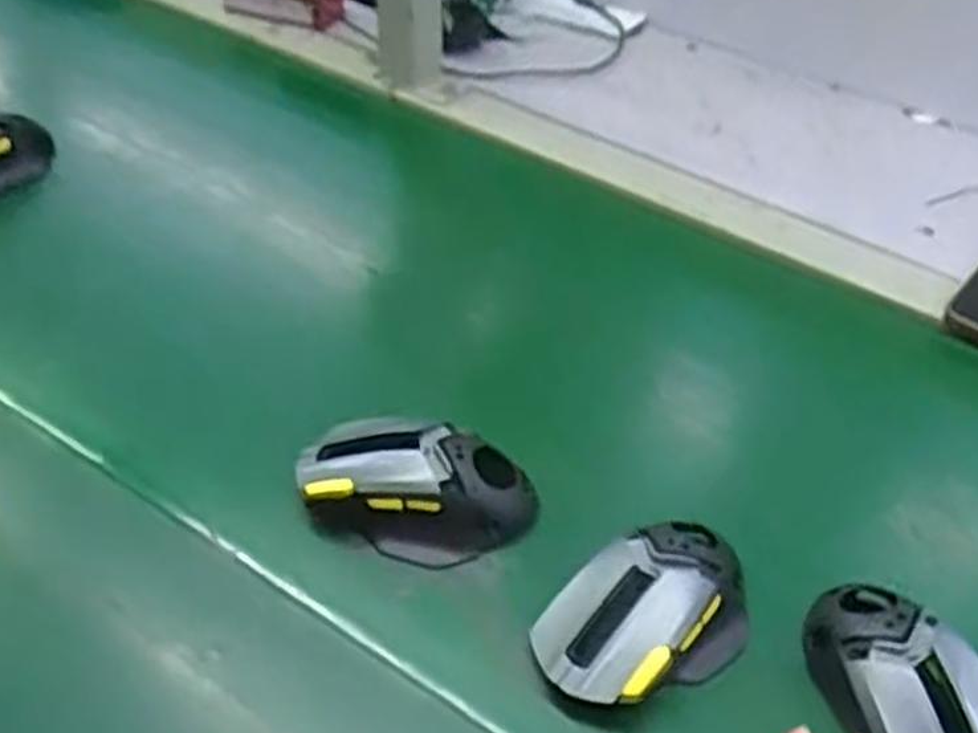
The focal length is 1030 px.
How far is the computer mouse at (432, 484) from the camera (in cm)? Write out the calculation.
Opposite edges: (310, 444), (523, 535)
True size ≈ 11.9 cm
Size in the image = sqrt((523 - 310)^2 + (535 - 444)^2) = 232 px
Depth = focal length * true size / size in the image = 1030 * 11.9 / 232 = 52.8 cm
